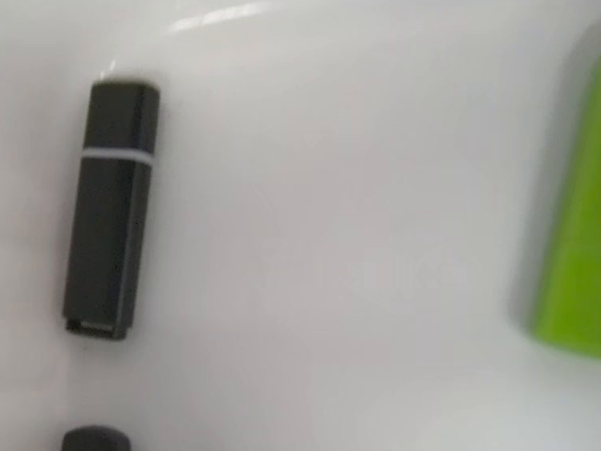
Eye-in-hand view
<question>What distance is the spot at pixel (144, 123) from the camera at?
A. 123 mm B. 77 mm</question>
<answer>A</answer>
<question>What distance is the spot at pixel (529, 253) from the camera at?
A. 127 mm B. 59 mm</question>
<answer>A</answer>
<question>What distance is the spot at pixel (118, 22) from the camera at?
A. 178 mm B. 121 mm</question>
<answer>B</answer>
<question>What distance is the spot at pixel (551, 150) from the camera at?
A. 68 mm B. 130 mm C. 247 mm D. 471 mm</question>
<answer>B</answer>
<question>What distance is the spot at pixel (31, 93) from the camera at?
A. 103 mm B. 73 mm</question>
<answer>A</answer>
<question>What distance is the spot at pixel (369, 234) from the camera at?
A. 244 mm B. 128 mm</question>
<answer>B</answer>
